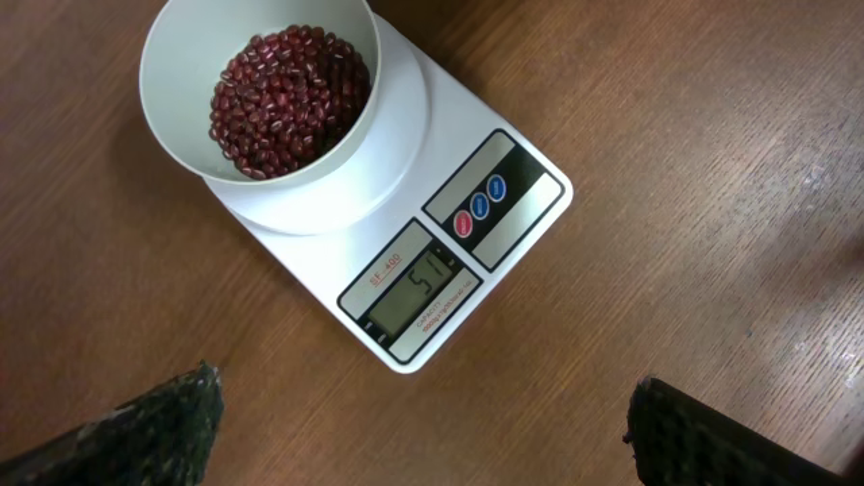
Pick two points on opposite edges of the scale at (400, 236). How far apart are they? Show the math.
Real size ≈ 15.1 cm
Edges: (302, 283), (483, 103)
Size in the image = √((483 − 302)² + (283 − 103)²) = 255 px
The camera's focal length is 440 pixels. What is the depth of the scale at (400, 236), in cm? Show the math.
Depth = focal length × real size / size in the image = 440 × 15.1 / 255 = 26.1 cm
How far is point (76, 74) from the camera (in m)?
0.32
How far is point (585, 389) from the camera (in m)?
0.26
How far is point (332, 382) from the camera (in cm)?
26.8
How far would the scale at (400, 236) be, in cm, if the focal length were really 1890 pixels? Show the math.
Depth = focal length × real size / size in the image = 1890 × 15.1 / 255 = 111.9 cm
